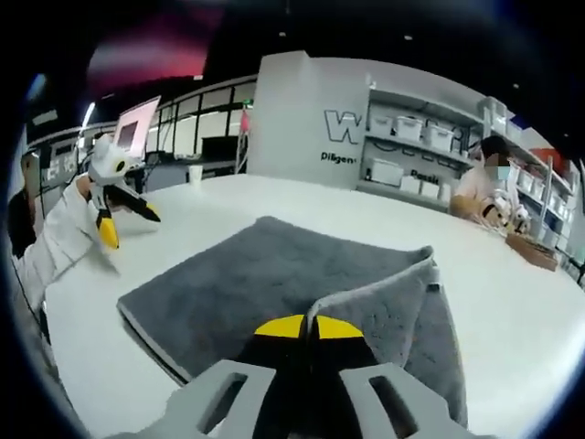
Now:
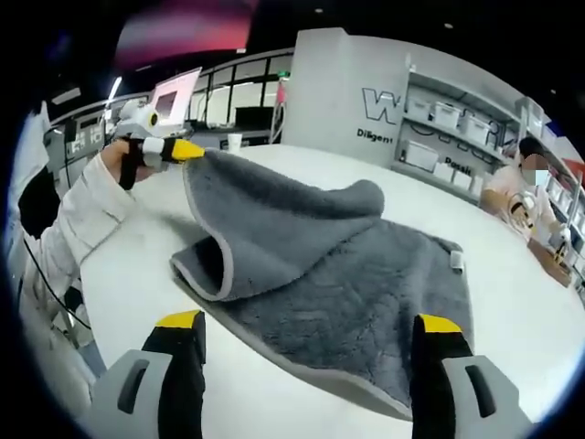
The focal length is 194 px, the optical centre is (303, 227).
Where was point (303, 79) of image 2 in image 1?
[266, 106]
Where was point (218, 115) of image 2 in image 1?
[185, 146]
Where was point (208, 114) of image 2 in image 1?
[176, 145]
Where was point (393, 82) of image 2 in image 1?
[354, 102]
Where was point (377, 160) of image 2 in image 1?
[341, 182]
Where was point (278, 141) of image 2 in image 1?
[243, 170]
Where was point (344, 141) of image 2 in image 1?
[308, 166]
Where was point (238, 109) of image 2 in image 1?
[204, 139]
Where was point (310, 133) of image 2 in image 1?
[274, 160]
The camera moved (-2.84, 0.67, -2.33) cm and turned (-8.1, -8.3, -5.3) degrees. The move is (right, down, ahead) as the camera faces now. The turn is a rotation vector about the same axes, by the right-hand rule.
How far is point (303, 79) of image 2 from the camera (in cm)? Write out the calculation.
Same point in image 1: (266, 106)
Lens distortion: too large to triangulate
Estimated depth ≈ 232.1 cm
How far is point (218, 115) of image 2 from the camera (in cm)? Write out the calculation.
Same point in image 1: (185, 146)
Lens distortion: too large to triangulate
Estimated depth ≈ 398.9 cm
